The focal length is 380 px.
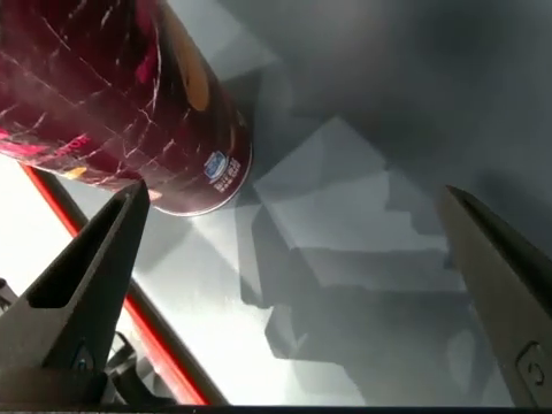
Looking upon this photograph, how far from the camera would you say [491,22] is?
0.207 m

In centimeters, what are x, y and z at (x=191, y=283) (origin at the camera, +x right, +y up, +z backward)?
(-4.5, -4.1, -20.1)

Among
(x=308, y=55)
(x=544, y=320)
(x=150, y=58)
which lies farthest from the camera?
(x=308, y=55)

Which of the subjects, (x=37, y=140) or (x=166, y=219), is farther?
(x=166, y=219)

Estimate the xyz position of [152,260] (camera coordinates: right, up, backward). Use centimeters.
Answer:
(-6.8, -2.9, -20.6)

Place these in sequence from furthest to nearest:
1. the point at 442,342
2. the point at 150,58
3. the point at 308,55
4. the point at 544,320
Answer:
the point at 308,55 → the point at 442,342 → the point at 150,58 → the point at 544,320

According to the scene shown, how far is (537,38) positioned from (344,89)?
10.5 centimetres

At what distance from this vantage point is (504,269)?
8.9cm

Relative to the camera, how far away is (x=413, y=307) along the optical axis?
185 millimetres

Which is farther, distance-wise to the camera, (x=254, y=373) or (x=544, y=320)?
(x=254, y=373)

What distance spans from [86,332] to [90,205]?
154 millimetres

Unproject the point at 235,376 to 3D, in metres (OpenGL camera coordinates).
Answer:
(-0.021, -0.086, -0.189)

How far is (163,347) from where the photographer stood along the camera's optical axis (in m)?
0.195

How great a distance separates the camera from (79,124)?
0.311 feet

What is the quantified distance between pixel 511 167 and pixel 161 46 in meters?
0.176

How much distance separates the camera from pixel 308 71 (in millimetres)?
215

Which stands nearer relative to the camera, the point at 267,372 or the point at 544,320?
the point at 544,320

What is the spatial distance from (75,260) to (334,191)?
139 millimetres

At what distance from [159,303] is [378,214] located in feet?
0.411

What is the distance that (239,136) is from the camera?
0.616ft

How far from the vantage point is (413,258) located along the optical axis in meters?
0.189

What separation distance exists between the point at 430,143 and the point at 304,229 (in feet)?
0.264

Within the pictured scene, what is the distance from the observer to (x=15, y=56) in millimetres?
71
